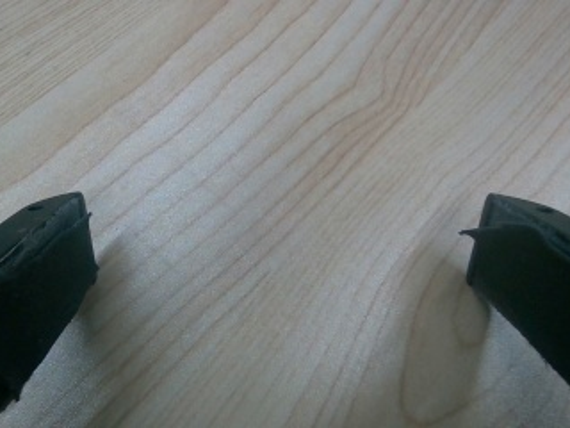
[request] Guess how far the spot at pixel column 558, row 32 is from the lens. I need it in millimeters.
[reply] 135 mm.
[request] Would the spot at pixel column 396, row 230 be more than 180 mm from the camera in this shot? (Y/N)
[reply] N.
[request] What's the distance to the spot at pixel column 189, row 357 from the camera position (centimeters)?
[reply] 8.8 cm.
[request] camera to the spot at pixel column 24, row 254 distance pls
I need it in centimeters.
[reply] 5.9 cm.
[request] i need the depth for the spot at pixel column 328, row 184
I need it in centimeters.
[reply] 10.7 cm.
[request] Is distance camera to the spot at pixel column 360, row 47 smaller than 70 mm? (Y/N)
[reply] N.
